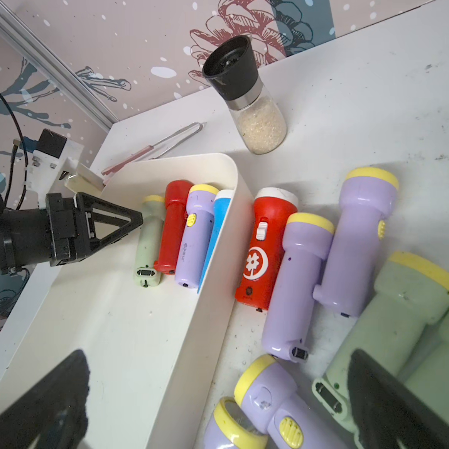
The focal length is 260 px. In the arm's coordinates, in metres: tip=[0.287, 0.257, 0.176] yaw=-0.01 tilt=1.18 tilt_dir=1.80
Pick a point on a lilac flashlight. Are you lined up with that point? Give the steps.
Lilac flashlight: at (368, 195)
Spot straight below the gripper: (311, 394)
Offset right in the image ≈ 0.079 m
Offset up in the image ≈ 0.133 m
Image right, in the arm's axes = (cos(yaw), sin(yaw)) = (cos(-0.01), sin(-0.01)) = (1.000, -0.010)
Image up, in the arm's axes = (-sin(yaw), cos(yaw)) = (0.010, 1.000)
Move = offset right × image right + offset up × image up = 0.079 × (1.000, -0.010) + 0.133 × (0.010, 1.000) = (0.080, 0.132) m
Goal = tip + move = (0.287, 0.257) + (0.080, 0.132) = (0.367, 0.389) m
Length of the move = √(0.080² + 0.132²) = 0.154 m
Lined up (within 0.02 m)? 0.154 ≥ 0.02, so no
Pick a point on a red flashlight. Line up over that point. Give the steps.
Red flashlight: at (275, 203)
Spot straight below the gripper: (311, 394)
Offset right in the image ≈ -0.002 m
Offset up in the image ≈ 0.156 m
Image right, in the arm's axes = (cos(yaw), sin(yaw)) = (cos(-0.01), sin(-0.01)) = (1.000, -0.010)
Image up, in the arm's axes = (-sin(yaw), cos(yaw)) = (0.010, 1.000)
Move = offset right × image right + offset up × image up = -0.002 × (1.000, -0.010) + 0.156 × (0.010, 1.000) = (0.000, 0.156) m
Goal = tip + move = (0.287, 0.257) + (0.000, 0.156) = (0.287, 0.413) m
Length of the move = √(0.000² + 0.156²) = 0.156 m
Lined up before the move (within 0.02 m)? 0.156 ≥ 0.02, so no
